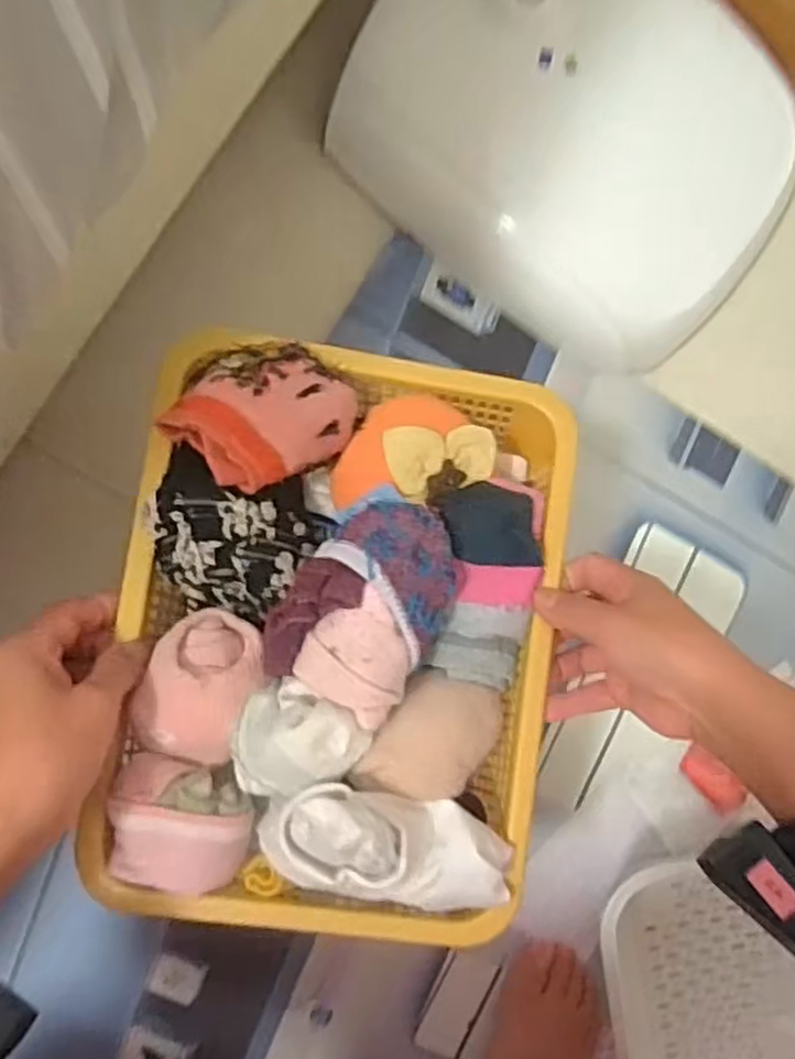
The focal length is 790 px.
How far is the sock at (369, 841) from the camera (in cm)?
38.9
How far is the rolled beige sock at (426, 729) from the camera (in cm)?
41.8
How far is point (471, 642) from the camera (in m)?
0.429
